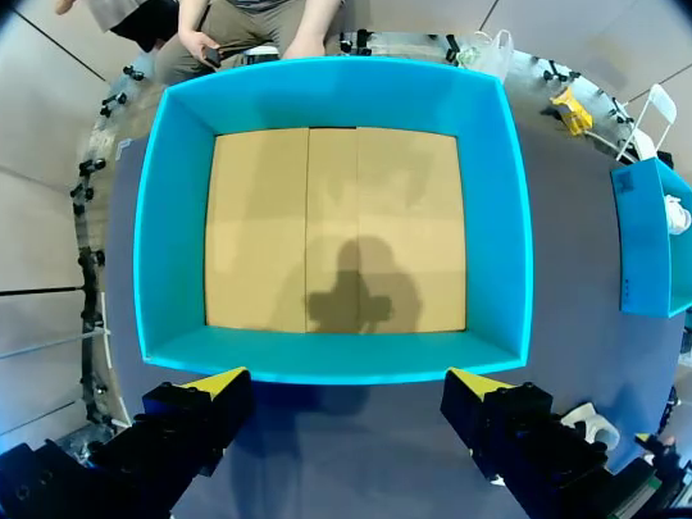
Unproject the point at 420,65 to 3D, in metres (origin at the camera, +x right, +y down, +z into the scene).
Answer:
(0.073, -0.193, 0.211)

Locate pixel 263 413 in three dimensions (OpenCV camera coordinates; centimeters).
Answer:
(-12.1, 22.2, 33.6)

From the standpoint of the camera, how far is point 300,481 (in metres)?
0.33

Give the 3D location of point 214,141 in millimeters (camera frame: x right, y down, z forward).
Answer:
(-196, -178, 345)

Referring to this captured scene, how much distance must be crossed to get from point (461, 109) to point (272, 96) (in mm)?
228

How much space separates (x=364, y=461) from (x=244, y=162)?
1.573ft

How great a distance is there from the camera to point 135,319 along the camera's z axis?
13.44 inches

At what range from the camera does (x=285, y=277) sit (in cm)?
34.0

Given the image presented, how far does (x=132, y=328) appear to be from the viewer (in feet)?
1.12

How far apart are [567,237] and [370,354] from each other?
0.38 metres

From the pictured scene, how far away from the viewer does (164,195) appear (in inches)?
9.63

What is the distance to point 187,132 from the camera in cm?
27.2

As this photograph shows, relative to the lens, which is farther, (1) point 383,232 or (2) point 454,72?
(1) point 383,232

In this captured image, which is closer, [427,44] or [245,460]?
[245,460]

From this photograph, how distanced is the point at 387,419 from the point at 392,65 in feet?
1.43

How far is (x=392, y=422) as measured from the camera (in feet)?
1.10

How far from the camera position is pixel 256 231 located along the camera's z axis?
1.123 feet

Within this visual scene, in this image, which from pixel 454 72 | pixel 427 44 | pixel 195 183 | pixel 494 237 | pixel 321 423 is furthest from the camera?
pixel 427 44

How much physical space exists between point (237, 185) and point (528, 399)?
1.243 feet

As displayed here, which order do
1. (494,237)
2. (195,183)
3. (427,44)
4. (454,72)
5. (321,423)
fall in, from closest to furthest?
(454,72) < (494,237) < (195,183) < (321,423) < (427,44)

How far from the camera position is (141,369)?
33.8 cm

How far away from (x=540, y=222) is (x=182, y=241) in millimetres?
509
